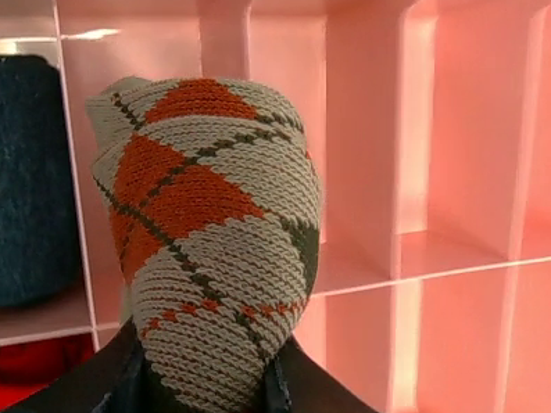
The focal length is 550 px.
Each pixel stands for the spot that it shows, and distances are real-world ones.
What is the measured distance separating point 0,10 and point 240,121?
0.133m

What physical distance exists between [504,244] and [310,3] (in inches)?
5.20

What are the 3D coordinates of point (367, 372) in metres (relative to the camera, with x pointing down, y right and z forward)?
(0.078, 0.043, 0.252)

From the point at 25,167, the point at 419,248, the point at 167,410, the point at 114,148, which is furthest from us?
the point at 419,248

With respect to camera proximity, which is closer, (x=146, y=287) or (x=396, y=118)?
(x=146, y=287)

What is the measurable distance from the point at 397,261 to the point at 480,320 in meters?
0.074

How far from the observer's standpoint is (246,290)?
10.2cm

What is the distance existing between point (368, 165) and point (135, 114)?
0.126 m

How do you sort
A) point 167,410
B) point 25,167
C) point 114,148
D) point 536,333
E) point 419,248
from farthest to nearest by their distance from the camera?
1. point 536,333
2. point 419,248
3. point 25,167
4. point 114,148
5. point 167,410

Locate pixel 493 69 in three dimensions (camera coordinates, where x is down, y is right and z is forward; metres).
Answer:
(-0.058, 0.094, 0.246)

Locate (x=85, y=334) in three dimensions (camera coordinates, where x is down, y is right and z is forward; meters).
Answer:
(0.048, -0.071, 0.196)

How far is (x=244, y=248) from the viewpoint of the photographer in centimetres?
10.4

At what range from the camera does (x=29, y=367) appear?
189 millimetres

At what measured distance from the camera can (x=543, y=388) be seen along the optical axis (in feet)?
0.969

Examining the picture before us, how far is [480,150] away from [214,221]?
0.186 meters

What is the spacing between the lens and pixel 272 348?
10.4 centimetres

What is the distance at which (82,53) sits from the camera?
222mm

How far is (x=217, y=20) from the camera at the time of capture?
8.24 inches

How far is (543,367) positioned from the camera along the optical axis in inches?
11.61

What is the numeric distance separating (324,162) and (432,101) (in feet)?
0.214

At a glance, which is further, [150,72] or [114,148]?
[150,72]

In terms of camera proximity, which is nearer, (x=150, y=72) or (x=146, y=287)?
(x=146, y=287)

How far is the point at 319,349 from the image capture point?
0.286m
